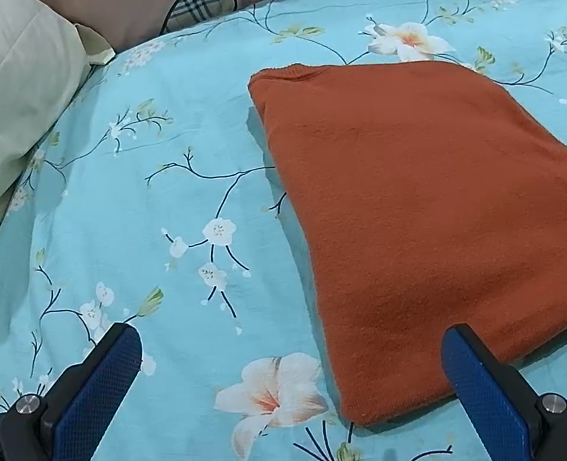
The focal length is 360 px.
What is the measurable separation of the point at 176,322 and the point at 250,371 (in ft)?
0.219

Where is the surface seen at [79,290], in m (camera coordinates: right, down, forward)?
(-0.172, 0.052, 0.272)

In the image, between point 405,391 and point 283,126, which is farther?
point 283,126

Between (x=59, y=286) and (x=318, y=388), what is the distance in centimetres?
23.6

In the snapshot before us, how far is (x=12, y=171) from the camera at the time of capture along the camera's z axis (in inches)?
14.76

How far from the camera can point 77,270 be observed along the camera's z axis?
0.287 metres

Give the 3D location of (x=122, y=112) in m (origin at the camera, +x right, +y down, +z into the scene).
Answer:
(-0.208, -0.151, 0.421)

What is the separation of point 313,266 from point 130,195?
0.709ft

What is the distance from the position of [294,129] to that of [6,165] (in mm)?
368

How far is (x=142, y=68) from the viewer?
1.526 ft

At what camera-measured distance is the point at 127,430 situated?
0.194 metres

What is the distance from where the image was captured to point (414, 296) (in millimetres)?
185

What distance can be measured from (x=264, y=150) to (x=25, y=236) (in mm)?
275

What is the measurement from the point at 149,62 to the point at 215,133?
0.223 meters

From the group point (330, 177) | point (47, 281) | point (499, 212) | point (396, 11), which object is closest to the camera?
point (499, 212)

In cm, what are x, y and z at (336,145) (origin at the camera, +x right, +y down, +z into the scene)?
(3.9, -6.1, 25.9)

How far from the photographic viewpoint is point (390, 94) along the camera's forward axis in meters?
0.296

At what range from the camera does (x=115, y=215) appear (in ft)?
1.057

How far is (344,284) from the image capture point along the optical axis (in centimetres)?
19.5

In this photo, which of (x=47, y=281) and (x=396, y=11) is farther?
(x=396, y=11)

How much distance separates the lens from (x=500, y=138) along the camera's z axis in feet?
0.795

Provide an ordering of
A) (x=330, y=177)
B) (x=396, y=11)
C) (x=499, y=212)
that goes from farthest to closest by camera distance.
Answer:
(x=396, y=11)
(x=330, y=177)
(x=499, y=212)

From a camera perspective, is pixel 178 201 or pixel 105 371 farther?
pixel 178 201
